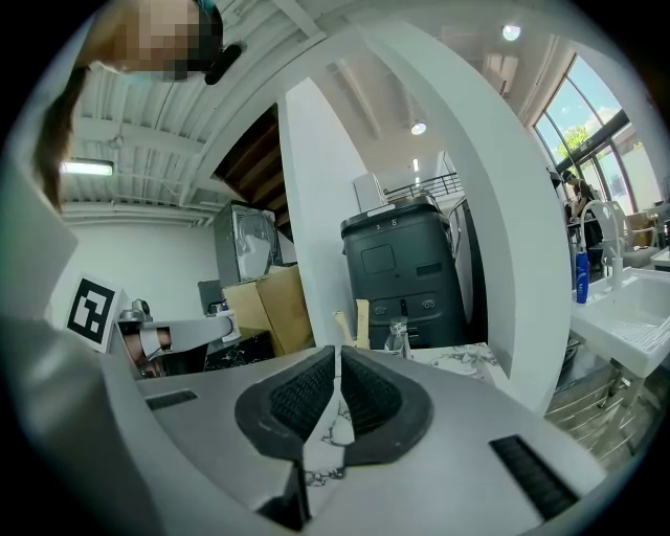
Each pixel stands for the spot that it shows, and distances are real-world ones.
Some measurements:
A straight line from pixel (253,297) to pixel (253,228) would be 42.7 inches long.
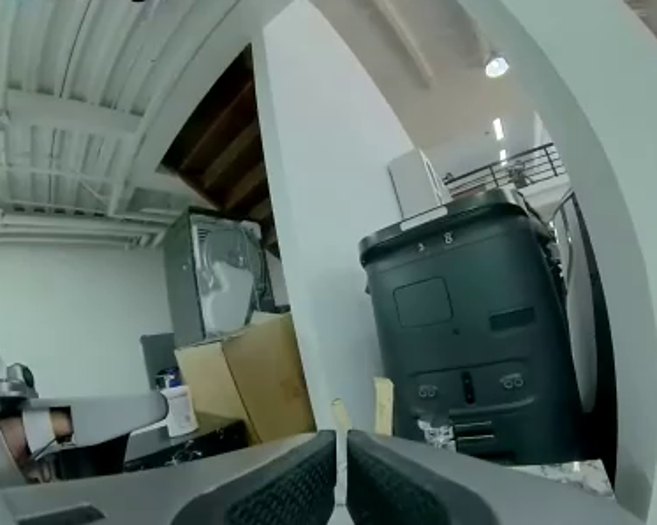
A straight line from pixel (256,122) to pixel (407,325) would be 74.3 inches long.
